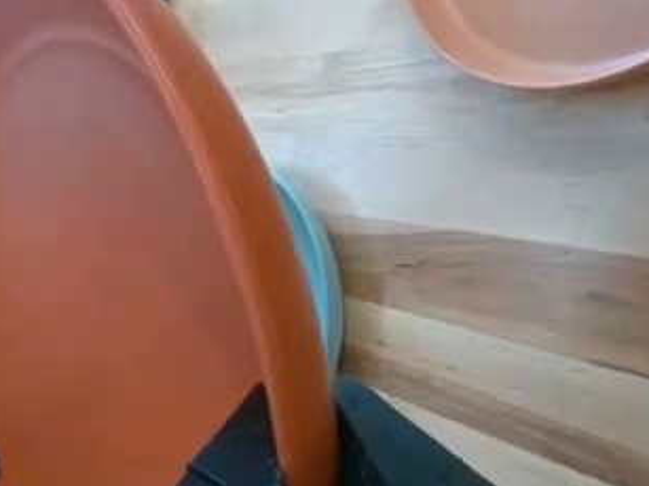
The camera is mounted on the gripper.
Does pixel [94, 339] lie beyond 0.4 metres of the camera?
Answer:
No
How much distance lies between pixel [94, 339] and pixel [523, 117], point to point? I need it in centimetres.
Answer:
~21.7 centimetres
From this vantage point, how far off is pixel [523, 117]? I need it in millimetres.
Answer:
~308 millimetres
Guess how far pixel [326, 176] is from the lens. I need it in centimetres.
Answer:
~39.8 centimetres
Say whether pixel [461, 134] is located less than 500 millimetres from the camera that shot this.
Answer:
Yes
